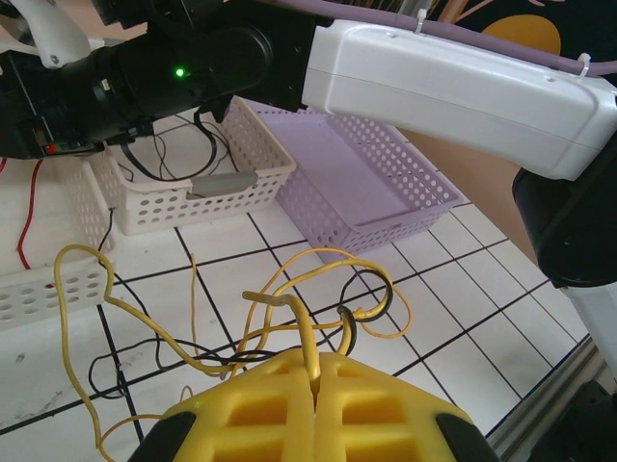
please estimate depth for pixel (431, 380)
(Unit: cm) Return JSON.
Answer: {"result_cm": 43.0}
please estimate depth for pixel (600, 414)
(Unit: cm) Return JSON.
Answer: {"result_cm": 42.9}
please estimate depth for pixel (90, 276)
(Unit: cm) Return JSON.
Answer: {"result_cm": 30.6}
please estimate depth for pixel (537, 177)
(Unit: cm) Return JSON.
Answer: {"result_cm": 27.2}
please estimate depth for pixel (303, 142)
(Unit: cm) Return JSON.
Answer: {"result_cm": 67.6}
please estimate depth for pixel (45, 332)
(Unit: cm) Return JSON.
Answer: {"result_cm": 31.5}
